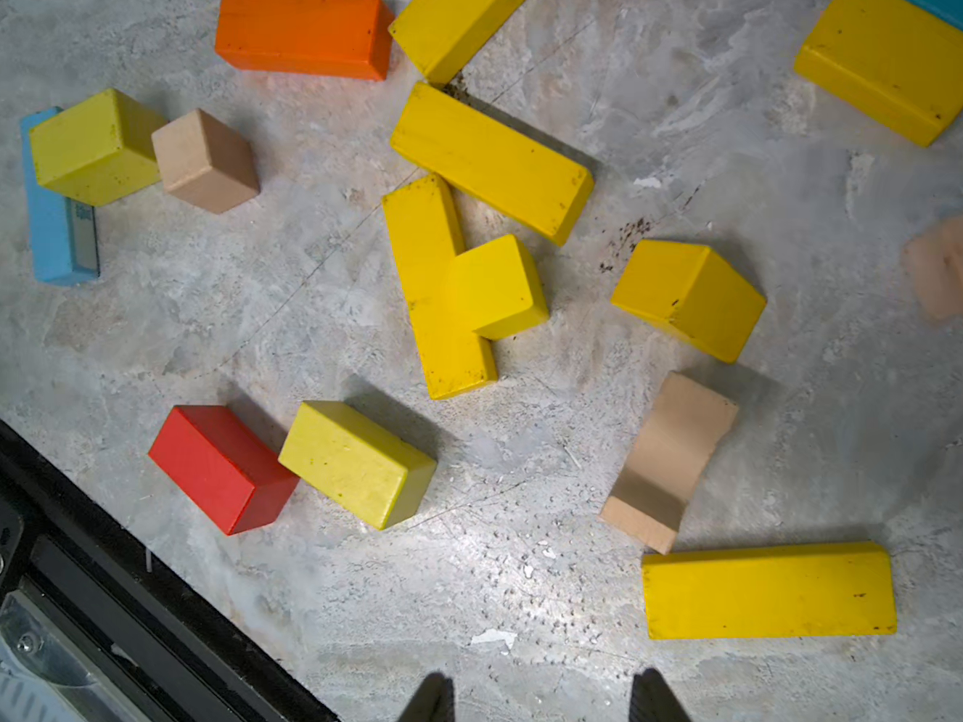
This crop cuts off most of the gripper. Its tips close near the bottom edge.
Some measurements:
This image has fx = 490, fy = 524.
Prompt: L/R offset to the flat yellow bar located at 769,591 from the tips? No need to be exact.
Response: right: 0.09 metres

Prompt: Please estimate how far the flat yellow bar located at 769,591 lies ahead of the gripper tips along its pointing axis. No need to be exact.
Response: about 0.08 metres

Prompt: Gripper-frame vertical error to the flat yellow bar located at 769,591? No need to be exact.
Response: down: 0.05 metres

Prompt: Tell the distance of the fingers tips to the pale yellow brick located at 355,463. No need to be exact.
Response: about 0.14 metres

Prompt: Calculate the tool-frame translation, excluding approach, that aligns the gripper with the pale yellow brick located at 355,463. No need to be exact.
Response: left: 0.07 metres, down: 0.02 metres

